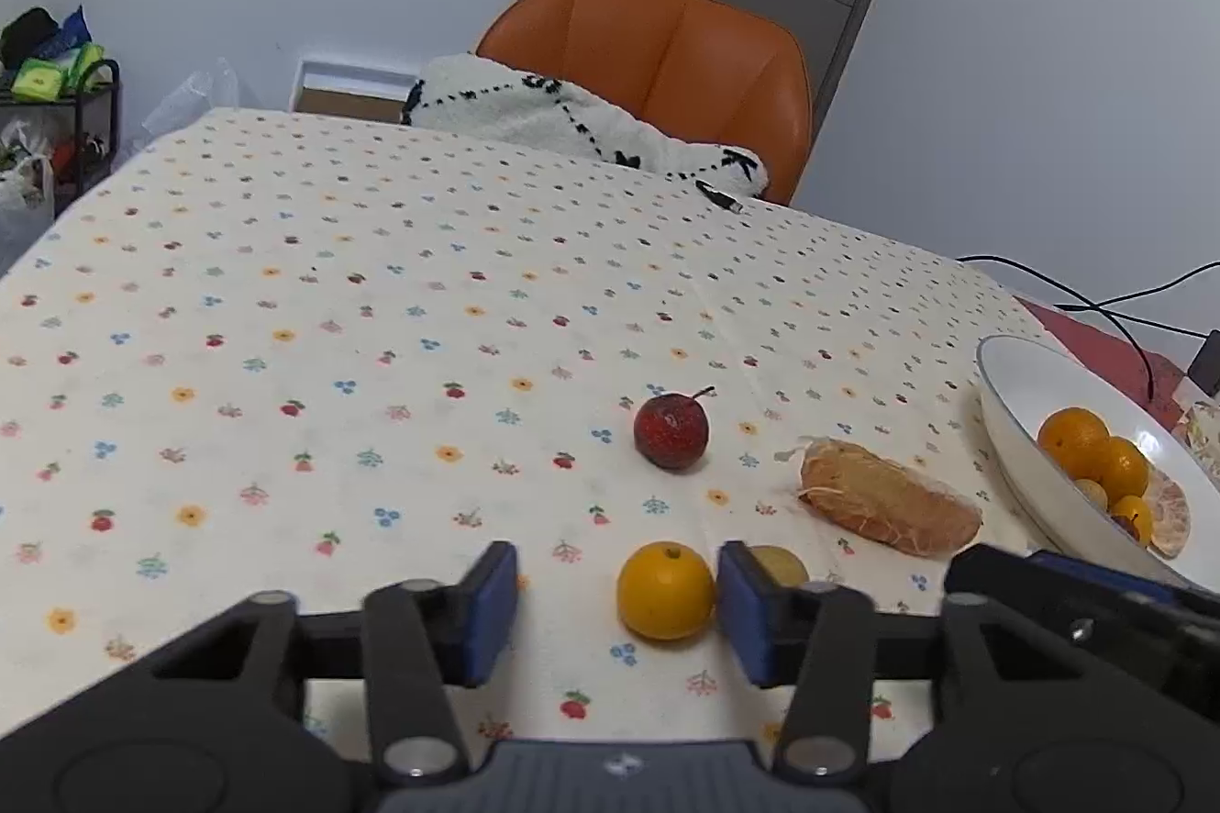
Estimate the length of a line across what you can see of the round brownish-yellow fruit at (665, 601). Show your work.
Real span ≈ 2.5 cm
Endpoints: (665, 541), (665, 640)
Span in the image = 640 − 541 = 99 px
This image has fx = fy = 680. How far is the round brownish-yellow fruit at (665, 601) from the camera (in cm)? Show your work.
Distance = focal length × real span ÷ span in the image = 680 × 2.5 ÷ 99 = 17.2 cm
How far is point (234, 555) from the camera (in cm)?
14.9
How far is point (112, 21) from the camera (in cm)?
116.1
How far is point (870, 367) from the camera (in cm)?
35.1
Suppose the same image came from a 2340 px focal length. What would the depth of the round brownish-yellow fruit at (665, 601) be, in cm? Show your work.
Distance = focal length × real span ÷ span in the image = 2340 × 2.5 ÷ 99 = 59.1 cm
